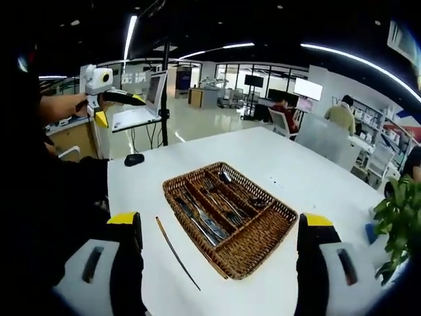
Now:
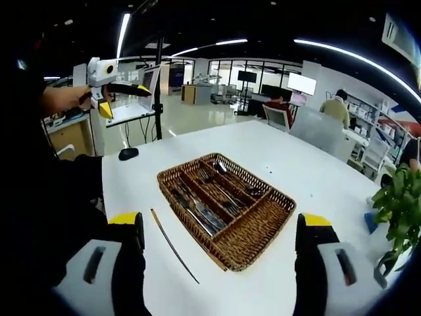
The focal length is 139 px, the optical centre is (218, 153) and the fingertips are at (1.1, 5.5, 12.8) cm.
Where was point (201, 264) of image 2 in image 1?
[203, 272]
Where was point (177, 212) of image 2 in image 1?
[182, 221]
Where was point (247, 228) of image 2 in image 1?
[248, 239]
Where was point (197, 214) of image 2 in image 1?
[201, 224]
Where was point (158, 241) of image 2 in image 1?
[162, 247]
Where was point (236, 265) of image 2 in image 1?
[236, 274]
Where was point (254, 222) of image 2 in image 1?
[256, 232]
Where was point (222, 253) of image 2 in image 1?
[223, 263]
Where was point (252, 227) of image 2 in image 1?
[254, 237]
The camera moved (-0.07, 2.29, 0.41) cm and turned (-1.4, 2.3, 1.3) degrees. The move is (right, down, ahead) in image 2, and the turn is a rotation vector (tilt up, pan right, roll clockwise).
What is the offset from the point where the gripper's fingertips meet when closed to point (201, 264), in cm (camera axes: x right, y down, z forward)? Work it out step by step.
In image 1: (203, 272)
Lens distortion: too large to triangulate
Depth ≈ 22.4 cm
Right of the camera ≈ -3.8 cm
Down from the camera ≈ 23.9 cm
From the fingertips = (right, down, depth) - fingertips = (-3.8, 23.9, 22.4) - (1.1, 5.5, 12.8) = (-4.9, 18.4, 9.6) cm
Between the fingers? no
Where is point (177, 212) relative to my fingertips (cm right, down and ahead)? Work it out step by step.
In image 1: (182, 221)
Lens distortion: too large to triangulate
Depth ≈ 32.4 cm
Right of the camera ≈ -10.6 cm
Down from the camera ≈ 15.3 cm
From the fingertips = (right, down, depth) - fingertips = (-10.6, 15.3, 32.4) - (1.1, 5.5, 12.8) = (-11.7, 9.8, 19.6) cm
Between the fingers? no
